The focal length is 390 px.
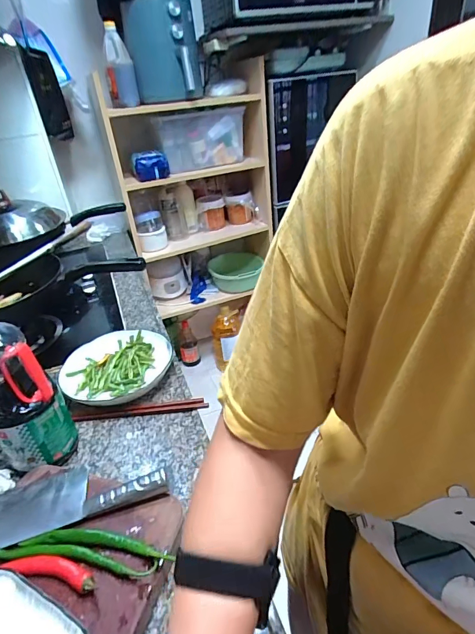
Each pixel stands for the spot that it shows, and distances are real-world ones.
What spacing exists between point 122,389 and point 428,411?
63.6 centimetres

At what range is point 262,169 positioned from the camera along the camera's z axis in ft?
5.63

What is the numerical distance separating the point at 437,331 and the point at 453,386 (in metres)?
0.03

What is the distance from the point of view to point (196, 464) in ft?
1.98

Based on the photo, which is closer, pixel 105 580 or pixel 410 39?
pixel 105 580

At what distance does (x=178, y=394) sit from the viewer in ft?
2.44

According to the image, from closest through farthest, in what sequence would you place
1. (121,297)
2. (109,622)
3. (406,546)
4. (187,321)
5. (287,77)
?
(406,546) → (109,622) → (121,297) → (287,77) → (187,321)

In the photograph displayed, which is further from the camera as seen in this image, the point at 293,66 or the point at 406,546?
the point at 293,66

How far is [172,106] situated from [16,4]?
0.58 metres

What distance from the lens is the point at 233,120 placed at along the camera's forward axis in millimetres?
1628

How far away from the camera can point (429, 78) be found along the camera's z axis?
7.32 inches

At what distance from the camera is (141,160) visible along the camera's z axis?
1.53 m

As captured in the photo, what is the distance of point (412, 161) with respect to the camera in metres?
0.19

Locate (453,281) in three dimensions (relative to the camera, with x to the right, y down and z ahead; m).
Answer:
(0.106, -0.017, 0.190)

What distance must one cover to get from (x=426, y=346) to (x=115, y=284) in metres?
1.11

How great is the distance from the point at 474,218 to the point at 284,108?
161.9 cm

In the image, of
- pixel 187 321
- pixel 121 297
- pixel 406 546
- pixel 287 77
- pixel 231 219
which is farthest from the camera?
pixel 187 321

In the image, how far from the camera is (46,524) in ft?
1.74

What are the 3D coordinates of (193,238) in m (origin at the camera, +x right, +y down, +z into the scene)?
(-0.208, -0.368, 1.808)

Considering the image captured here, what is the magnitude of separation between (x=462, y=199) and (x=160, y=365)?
2.271 feet

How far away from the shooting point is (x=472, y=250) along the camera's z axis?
18.2 cm

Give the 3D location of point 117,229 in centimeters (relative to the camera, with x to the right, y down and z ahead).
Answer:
(-52.1, -38.1, 167.3)

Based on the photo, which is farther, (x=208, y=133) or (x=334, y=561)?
(x=208, y=133)
